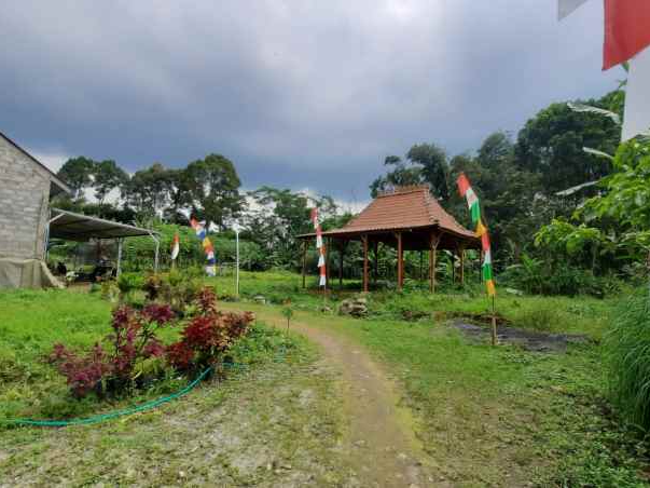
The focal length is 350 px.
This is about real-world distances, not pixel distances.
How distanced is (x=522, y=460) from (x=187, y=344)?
10.8ft

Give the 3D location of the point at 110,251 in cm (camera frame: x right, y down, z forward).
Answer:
(-1406, 47, 2429)

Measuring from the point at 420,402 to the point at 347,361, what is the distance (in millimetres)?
1632

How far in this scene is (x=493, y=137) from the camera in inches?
993

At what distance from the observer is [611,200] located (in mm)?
2352

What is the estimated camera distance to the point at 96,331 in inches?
229

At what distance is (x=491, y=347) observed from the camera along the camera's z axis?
5.32 metres

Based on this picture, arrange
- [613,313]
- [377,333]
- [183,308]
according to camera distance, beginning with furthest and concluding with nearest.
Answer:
1. [183,308]
2. [377,333]
3. [613,313]

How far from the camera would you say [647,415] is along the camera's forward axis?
2.46 m

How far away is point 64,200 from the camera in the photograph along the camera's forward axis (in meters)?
35.3

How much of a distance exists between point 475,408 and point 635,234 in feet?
6.82

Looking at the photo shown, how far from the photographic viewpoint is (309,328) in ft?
23.1

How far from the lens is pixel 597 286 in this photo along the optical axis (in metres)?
13.2

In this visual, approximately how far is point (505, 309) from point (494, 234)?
13.3m

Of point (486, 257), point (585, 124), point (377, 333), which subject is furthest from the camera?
point (585, 124)

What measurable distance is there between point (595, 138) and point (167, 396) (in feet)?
89.9

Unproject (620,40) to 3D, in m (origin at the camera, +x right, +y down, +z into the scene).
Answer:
(1.01, -0.69, 1.15)

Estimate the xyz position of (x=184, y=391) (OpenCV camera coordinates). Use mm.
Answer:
(-1390, 1476, 3644)

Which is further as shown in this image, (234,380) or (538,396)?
(234,380)

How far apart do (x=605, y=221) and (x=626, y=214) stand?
14.8 meters

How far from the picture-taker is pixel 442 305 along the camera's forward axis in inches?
364

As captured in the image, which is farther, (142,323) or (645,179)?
(142,323)

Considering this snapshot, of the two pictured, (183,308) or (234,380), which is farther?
(183,308)
